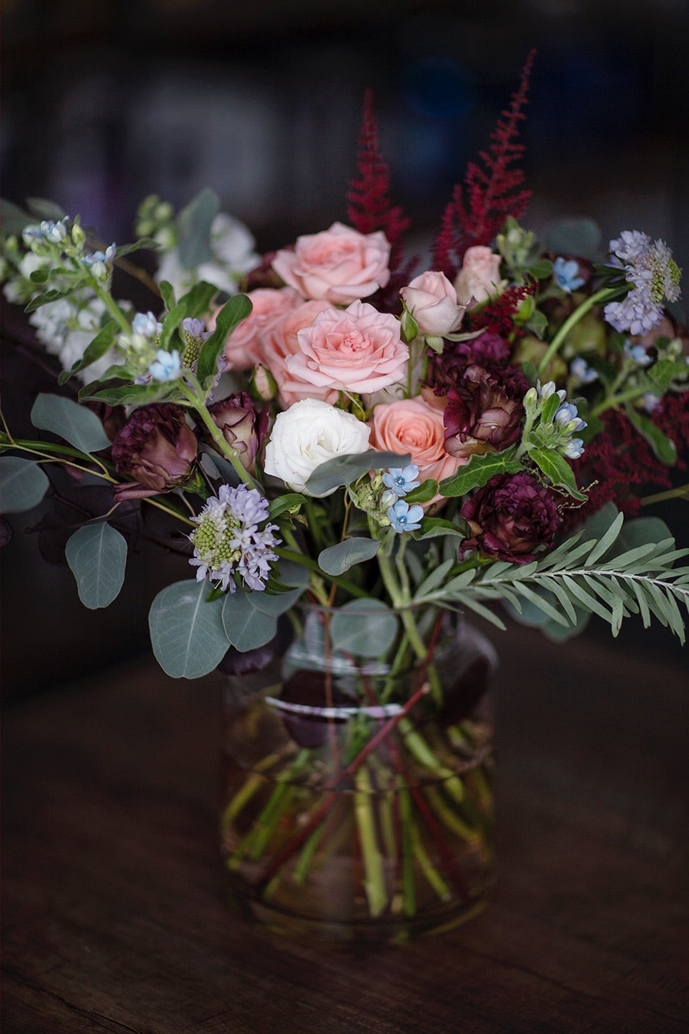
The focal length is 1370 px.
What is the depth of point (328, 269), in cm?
76.4
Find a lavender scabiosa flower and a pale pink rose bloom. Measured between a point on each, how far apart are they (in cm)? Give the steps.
Lavender scabiosa flower: at (235, 539), depth ≈ 66.9 cm
Pale pink rose bloom: at (350, 351), depth ≈ 69.0 cm
Gap across the image ≈ 11.0 cm
Depth gap = 69.0 − 66.9 = 2.1 cm
Straight-line distance = √(gap across the image² + depth gap²) = √(11.0² + 2.1²) = 11.2 cm
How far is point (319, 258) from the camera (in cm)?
78.0
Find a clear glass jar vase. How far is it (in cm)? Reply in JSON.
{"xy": [358, 784], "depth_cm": 84.0}
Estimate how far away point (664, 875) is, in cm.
93.6
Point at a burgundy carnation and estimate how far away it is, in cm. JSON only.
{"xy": [511, 518], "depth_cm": 68.1}
